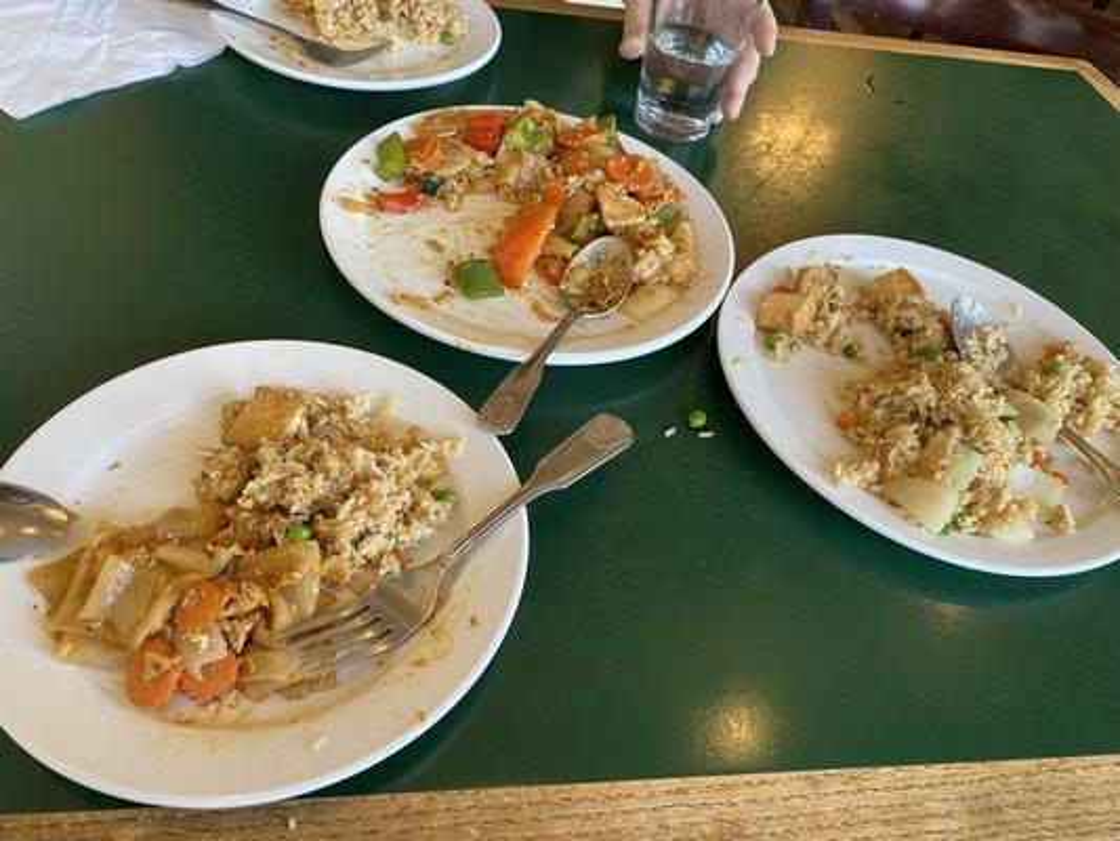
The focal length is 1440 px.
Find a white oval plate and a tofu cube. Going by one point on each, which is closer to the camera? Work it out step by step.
White oval plate: at (467, 236), depth ≈ 95.3 cm
Tofu cube: at (265, 419), depth ≈ 75.6 cm
Compare the depths: 75.6 < 95.3
Closer to the camera: tofu cube
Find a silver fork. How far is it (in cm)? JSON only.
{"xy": [425, 579], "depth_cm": 71.9}
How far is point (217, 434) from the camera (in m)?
0.770
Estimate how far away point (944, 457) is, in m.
0.813
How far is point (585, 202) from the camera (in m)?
0.960
